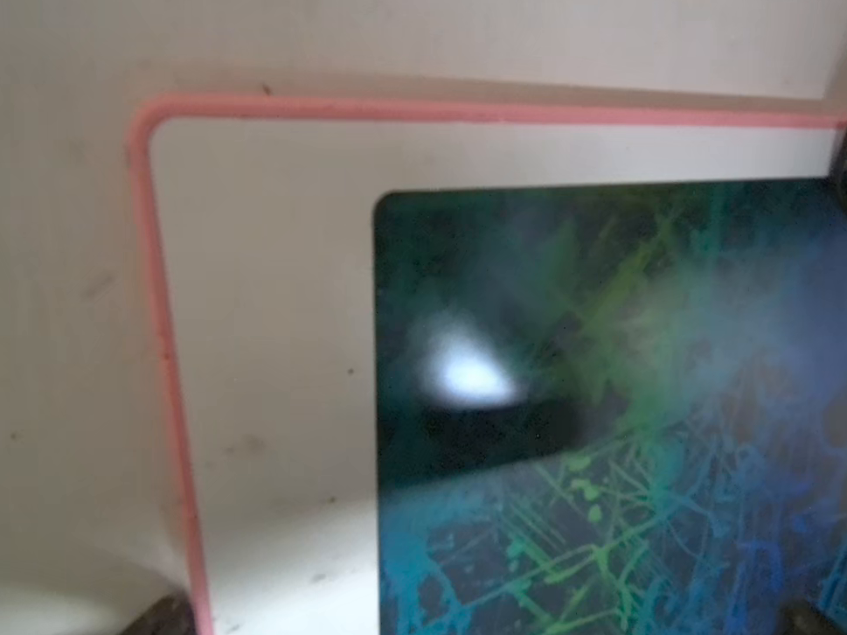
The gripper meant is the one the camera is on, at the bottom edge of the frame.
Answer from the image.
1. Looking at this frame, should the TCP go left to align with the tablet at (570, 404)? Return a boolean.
false
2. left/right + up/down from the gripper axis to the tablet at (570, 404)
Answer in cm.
right: 1.6 cm, up: 2.2 cm
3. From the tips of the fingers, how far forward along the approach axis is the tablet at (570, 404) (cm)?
2.7 cm
